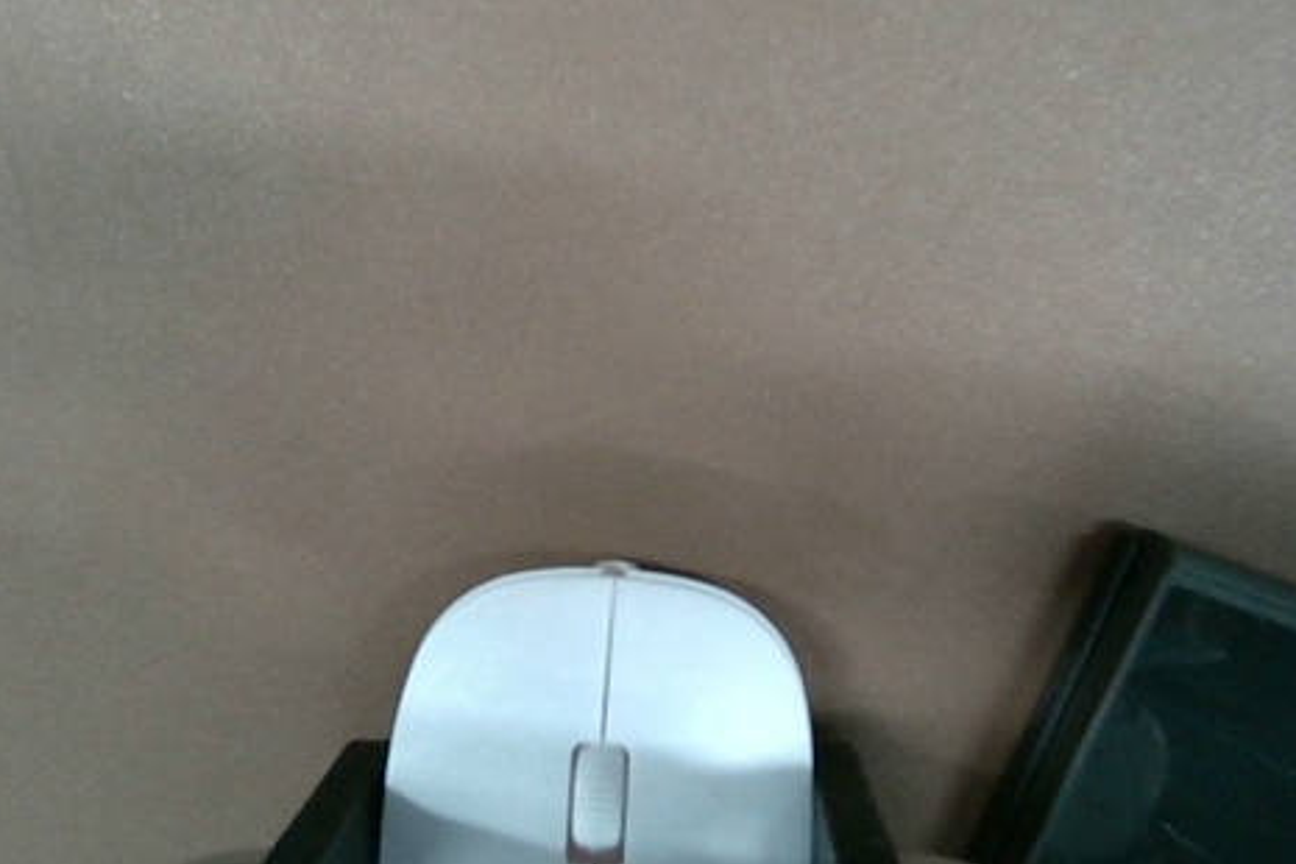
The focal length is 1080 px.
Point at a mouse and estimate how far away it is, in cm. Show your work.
Pixel: (597, 809)
Endpoints: (383, 824), (812, 824)
Size in pixels = 812 - 383 = 429 px
True size ≈ 5.7 cm
Distance = focal length * true size / size in pixels = 1080 * 5.7 / 429 = 14.3 cm
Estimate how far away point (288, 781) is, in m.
0.16
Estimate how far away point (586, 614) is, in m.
0.14
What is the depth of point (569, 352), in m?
0.14
